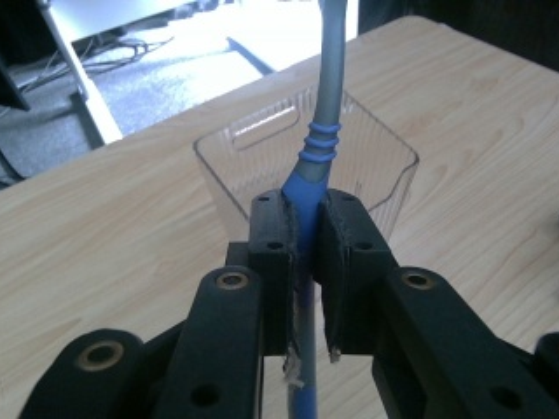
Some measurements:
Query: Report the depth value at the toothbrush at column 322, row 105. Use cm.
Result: 9.3 centimeters
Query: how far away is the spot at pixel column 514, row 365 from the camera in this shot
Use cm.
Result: 5.4 centimeters
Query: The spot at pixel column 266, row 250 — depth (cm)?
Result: 7.9 centimeters
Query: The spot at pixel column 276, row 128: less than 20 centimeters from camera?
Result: no
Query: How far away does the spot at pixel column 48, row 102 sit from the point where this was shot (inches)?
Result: 61.2 inches
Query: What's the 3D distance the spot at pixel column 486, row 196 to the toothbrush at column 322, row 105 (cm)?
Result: 30.4 centimeters
